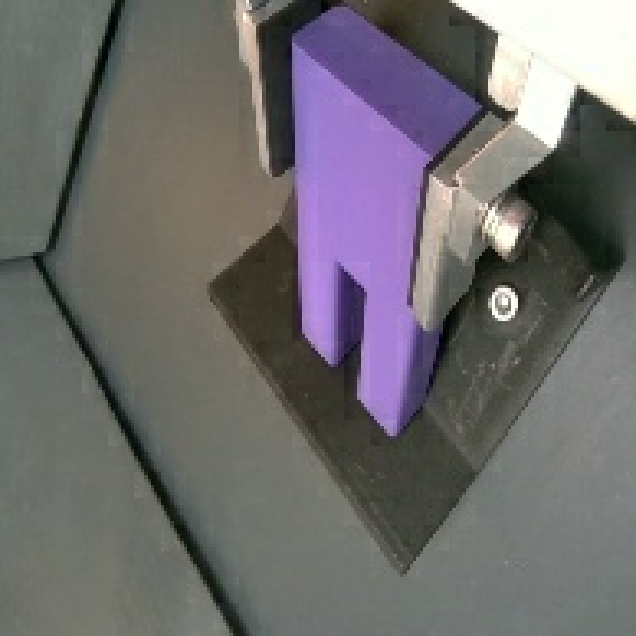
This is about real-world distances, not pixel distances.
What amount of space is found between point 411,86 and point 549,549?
138mm

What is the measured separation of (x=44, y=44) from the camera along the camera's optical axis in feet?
0.995

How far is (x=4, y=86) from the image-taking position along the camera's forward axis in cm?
31.3

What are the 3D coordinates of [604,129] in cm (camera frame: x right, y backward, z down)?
(9.6, -16.6, -4.7)

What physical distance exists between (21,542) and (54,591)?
3.2 cm

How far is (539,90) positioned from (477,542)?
15.2cm

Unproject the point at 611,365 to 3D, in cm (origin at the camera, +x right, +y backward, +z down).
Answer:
(10.0, -17.0, 1.2)

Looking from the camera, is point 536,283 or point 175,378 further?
point 175,378

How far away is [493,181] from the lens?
0.097 meters

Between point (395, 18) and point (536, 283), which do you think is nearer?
point (536, 283)

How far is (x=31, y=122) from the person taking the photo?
0.323 m

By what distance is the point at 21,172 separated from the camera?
336 millimetres

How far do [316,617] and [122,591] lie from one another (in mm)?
112

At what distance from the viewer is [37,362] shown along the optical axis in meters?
0.340

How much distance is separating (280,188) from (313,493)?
11.1cm

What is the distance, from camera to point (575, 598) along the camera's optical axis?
18.2cm

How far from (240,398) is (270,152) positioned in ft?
0.461

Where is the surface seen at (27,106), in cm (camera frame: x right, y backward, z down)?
(-17.9, -31.8, -9.8)

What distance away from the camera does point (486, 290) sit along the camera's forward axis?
0.608 ft

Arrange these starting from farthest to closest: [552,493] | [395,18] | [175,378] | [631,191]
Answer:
[175,378] > [395,18] > [552,493] > [631,191]

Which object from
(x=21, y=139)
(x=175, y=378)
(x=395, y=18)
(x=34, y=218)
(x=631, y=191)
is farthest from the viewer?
(x=34, y=218)

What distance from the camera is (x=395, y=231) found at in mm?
134
